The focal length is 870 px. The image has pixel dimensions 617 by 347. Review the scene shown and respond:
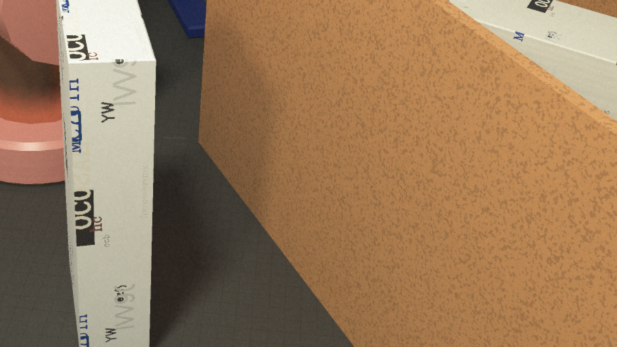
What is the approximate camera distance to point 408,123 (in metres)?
0.416

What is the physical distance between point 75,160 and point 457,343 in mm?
198

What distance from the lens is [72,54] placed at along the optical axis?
36.8cm

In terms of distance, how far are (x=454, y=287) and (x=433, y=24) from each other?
12.3 centimetres

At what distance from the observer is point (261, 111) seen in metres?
0.553

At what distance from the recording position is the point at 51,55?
546 millimetres

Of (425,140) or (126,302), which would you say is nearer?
(425,140)

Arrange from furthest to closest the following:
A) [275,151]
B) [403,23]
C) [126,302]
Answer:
[275,151], [126,302], [403,23]

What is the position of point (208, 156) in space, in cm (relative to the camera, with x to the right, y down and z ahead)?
(-7.4, -1.2, 64.5)

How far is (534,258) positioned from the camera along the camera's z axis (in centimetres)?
35.8

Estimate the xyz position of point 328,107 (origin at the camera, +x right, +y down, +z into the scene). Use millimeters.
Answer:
(11, -36, 479)

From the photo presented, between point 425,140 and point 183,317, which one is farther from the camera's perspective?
point 183,317

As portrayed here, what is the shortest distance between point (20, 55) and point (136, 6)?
0.181 m

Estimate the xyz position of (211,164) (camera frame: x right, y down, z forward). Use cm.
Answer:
(-7.1, -0.7, 63.8)

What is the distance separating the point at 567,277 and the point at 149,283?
0.213m

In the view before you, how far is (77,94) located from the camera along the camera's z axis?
0.373m

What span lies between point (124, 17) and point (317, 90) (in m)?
0.126

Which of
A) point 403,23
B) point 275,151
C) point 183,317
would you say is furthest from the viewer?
point 275,151

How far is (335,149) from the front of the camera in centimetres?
48.2

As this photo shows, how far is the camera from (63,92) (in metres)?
0.440

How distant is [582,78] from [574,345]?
7.66 inches

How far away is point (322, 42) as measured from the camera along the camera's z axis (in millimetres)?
469
